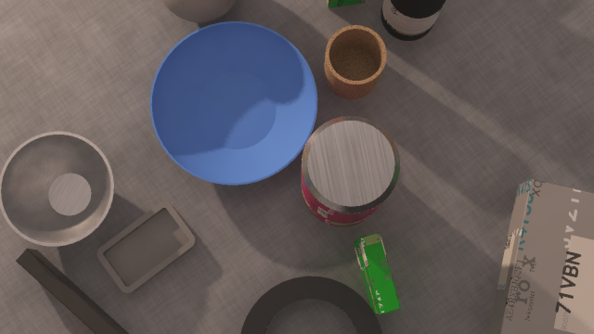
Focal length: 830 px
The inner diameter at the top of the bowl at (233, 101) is 13 cm.
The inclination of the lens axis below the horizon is 81°.
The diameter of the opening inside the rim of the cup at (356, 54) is 4 cm.
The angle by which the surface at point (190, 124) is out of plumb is 59°.
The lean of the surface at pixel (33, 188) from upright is 43°.
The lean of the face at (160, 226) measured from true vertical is 90°.
